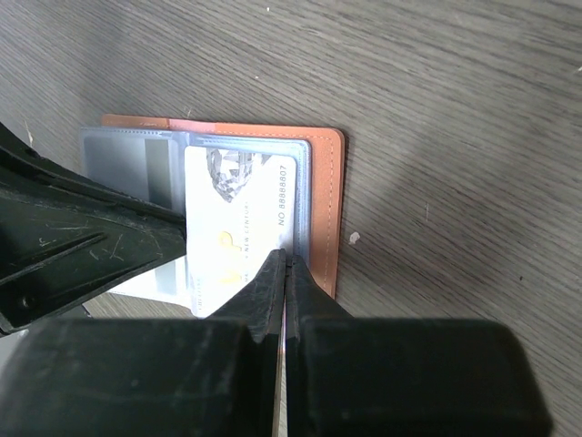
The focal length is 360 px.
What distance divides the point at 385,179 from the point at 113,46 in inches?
6.72

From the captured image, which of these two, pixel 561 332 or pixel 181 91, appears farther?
pixel 181 91

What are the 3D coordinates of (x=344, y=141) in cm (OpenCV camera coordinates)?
(1.9, -2.8, 13.1)

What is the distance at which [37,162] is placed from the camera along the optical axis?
0.531 feet

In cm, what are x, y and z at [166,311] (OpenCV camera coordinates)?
(-7.5, 5.6, 21.3)

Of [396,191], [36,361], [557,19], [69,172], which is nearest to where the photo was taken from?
[36,361]

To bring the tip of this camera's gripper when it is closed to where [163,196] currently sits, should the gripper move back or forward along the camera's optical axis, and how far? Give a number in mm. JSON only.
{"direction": "forward", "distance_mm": 28}

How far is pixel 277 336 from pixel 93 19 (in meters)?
0.220

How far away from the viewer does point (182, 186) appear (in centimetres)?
17.0

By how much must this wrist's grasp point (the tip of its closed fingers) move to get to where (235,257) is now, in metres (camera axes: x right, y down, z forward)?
(-0.022, -0.001, 0.008)

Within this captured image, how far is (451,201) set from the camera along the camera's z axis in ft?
0.380

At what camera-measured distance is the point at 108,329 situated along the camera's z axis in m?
0.034

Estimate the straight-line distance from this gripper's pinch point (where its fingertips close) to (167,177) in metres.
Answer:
0.073

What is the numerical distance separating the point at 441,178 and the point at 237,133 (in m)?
0.083

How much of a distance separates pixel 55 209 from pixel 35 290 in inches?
1.62

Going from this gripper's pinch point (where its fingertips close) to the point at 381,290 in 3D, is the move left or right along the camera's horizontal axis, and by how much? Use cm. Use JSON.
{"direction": "right", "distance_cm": 3.7}

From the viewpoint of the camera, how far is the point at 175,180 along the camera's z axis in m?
0.171

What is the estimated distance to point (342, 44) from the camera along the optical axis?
0.125 metres

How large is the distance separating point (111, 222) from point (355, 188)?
105 mm

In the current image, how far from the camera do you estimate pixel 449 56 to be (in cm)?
10.8

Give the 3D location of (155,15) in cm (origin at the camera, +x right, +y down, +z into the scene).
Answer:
(-6.8, -10.0, 17.3)

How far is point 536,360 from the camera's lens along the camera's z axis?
0.365 ft

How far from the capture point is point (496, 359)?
0.032 meters

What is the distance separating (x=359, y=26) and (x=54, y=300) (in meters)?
0.169

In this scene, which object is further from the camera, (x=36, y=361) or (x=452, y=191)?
(x=452, y=191)

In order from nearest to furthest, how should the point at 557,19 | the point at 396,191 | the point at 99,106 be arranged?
the point at 557,19 < the point at 396,191 < the point at 99,106
